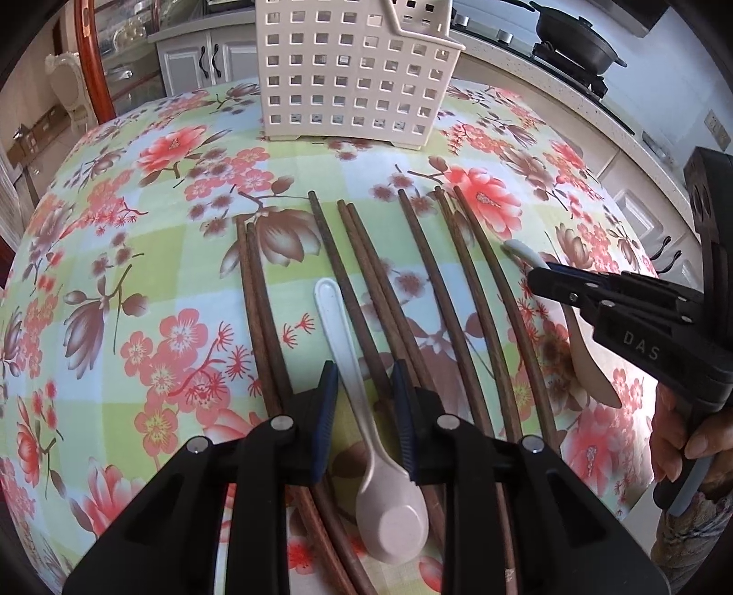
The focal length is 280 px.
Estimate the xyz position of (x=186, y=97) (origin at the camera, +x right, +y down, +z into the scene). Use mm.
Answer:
(-244, -279, 251)

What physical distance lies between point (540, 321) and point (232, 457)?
0.185 m

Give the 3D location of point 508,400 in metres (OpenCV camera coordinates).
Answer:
(0.078, 0.054, 0.134)

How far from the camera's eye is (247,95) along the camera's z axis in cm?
25.1

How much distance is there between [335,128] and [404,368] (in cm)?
19.5

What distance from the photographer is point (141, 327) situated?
124 mm

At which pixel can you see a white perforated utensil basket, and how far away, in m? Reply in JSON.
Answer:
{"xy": [347, 68], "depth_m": 0.151}

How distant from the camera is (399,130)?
0.671ft

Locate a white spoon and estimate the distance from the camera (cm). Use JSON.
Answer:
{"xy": [366, 412], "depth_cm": 12.5}

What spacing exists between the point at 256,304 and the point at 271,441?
8.8cm

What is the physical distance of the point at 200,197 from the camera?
17.0 centimetres

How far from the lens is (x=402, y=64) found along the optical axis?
148 millimetres

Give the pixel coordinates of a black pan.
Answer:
(577, 36)

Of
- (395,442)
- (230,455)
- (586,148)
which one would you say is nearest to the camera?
(230,455)

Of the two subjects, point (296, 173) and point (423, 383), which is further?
point (296, 173)

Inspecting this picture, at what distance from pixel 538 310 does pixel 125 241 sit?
29.6cm

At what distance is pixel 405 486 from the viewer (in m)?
0.095

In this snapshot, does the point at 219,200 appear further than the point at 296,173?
No

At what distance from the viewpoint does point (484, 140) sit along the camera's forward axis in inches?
10.35

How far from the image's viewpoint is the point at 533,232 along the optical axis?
201mm
